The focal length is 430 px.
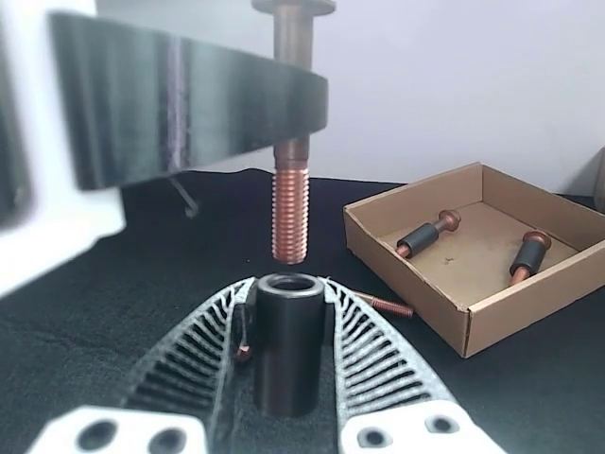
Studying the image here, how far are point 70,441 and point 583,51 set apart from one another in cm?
43.9

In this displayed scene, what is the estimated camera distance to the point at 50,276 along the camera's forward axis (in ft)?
1.342

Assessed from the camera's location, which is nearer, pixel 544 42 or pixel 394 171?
pixel 544 42

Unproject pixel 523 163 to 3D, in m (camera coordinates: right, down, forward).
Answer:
(0.217, -0.056, 0.418)

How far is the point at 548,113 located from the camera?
1.281 feet

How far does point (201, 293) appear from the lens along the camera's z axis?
13.95 inches

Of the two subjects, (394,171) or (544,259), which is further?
(394,171)

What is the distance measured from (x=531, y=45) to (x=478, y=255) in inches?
7.48

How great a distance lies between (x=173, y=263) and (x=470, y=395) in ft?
0.887

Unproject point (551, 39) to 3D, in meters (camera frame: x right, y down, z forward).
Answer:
(0.214, -0.154, 0.366)

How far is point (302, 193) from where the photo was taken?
0.106 meters

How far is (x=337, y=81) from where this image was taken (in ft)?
1.481

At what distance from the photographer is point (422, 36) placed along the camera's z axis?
401 mm

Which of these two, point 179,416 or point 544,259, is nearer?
point 179,416

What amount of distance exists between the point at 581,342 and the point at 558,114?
0.218 meters

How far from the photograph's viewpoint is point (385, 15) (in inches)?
15.95

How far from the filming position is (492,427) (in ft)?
0.752

